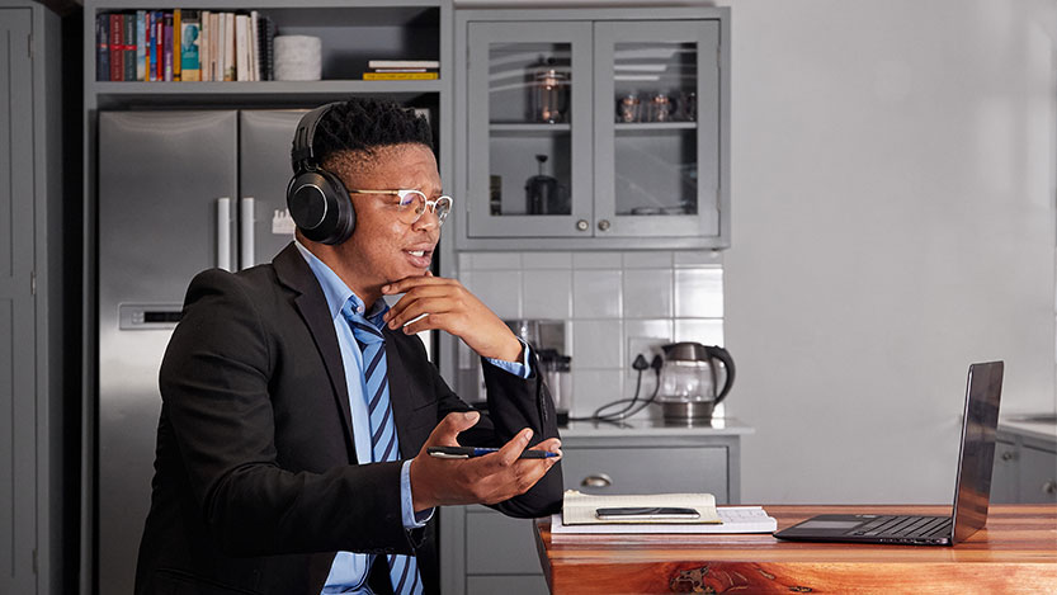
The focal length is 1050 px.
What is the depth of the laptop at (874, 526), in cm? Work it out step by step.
Opposite edges: (791, 541), (1001, 361)
Actual span ≈ 40.7 cm
Span in the image = √((1001 − 791)² + (541 − 361)²) = 277 px
Depth = focal length × actual span / span in the image = 1050 × 40.7 / 277 = 154.3 cm
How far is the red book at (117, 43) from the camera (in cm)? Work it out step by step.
Opposite edges: (116, 14), (116, 81)
Actual span ≈ 20.3 cm
Span in the image = 81 − 14 = 67 px
Depth = focal length × actual span / span in the image = 1050 × 20.3 / 67 = 318.1 cm
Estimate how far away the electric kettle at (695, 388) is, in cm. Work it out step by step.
Opposite edges: (694, 342), (694, 424)
Actual span ≈ 26.2 cm
Span in the image = 424 − 342 = 82 px
Depth = focal length × actual span / span in the image = 1050 × 26.2 / 82 = 335.5 cm
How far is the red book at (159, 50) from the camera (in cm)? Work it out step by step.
Opposite edges: (159, 11), (160, 80)
Actual span ≈ 21.0 cm
Span in the image = √((160 − 159)² + (80 − 11)²) = 69 px
Depth = focal length × actual span / span in the image = 1050 × 21.0 / 69 = 319.6 cm
